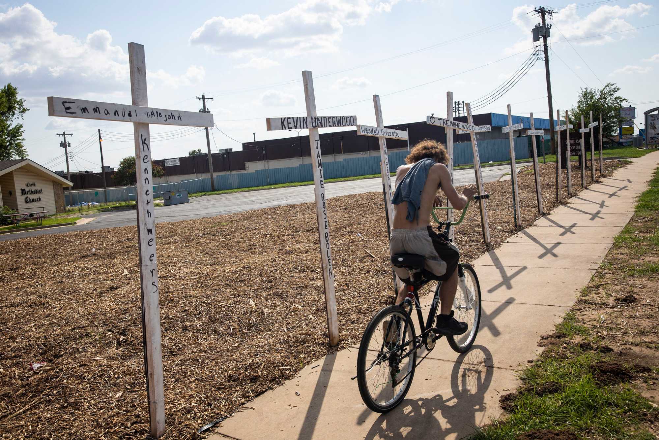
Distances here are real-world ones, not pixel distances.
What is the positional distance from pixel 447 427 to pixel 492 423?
281mm

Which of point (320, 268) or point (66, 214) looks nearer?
point (320, 268)

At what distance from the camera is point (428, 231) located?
12.6 ft

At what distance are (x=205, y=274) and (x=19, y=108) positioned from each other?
147ft

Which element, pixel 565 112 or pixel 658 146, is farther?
pixel 658 146

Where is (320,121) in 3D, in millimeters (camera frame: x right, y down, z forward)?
(-85, -958, 4832)

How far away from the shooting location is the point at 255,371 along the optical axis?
4.23m

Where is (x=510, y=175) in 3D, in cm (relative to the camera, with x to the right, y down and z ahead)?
(947, -235, 2594)

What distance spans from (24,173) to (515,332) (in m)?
37.1

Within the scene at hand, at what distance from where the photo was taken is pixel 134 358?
466cm

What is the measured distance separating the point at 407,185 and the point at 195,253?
21.3ft

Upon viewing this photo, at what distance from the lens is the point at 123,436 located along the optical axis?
134 inches

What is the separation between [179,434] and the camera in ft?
11.1

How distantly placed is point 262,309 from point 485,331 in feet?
8.23

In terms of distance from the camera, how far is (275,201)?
77.7 ft

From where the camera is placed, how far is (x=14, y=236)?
62.6 ft

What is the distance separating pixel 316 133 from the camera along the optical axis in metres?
4.77

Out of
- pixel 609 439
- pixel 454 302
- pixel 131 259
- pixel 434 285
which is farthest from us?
pixel 131 259

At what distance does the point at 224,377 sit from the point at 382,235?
618 centimetres

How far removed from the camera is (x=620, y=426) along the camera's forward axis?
2.94 metres

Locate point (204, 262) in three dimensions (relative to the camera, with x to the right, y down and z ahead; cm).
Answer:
(-214, 73, 847)

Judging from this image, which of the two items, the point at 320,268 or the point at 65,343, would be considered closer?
the point at 65,343

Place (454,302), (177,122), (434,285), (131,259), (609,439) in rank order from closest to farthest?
(609,439), (177,122), (454,302), (434,285), (131,259)
